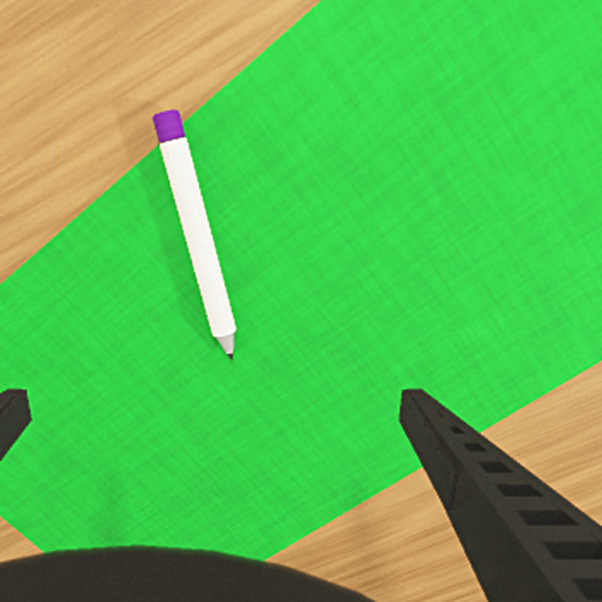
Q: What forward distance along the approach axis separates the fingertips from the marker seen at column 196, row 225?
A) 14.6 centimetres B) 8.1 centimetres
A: B
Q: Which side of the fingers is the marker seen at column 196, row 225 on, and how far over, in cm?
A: 1.2 centimetres left
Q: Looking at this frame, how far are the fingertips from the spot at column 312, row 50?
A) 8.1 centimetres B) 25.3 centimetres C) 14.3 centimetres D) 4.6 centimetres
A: C
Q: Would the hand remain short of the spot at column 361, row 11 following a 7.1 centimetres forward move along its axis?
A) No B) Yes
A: B
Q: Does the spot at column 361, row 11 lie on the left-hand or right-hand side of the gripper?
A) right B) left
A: A
